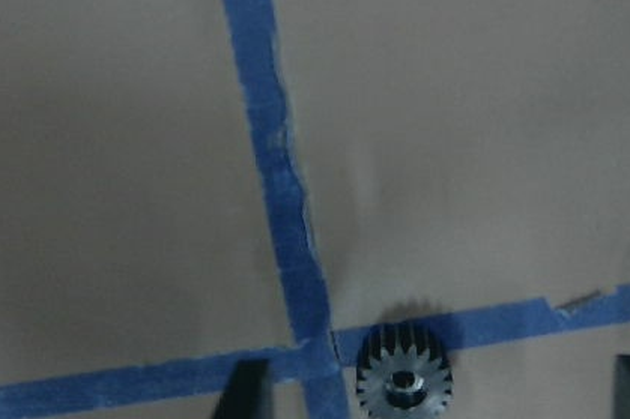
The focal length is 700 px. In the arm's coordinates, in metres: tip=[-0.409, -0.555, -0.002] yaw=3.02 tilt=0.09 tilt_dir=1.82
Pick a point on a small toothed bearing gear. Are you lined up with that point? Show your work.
Small toothed bearing gear: pixel (403, 374)
Going straight down, the gripper lands at: (440, 383)
Gap right in the picture ≈ -0.008 m
Gap up in the picture ≈ 0.002 m
Picture right, in the arm's axes = (cos(yaw), sin(yaw)) = (cos(3.02), sin(3.02)) = (-0.993, 0.121)
Picture up, in the arm's axes = (-sin(yaw), cos(yaw)) = (-0.121, -0.993)
Move = gap right * picture right + gap up * picture up = -0.008 * (-0.993, 0.121) + 0.002 * (-0.121, -0.993) = (0.008, -0.003) m
Goal = tip + move = (-0.409, -0.555) + (0.008, -0.003) = (-0.401, -0.558) m
Length of the move = sqrt(0.008^2 + (-0.003)^2) = 0.009 m
Lined up (within 0.02 m)? 0.009 < 0.02, so yes
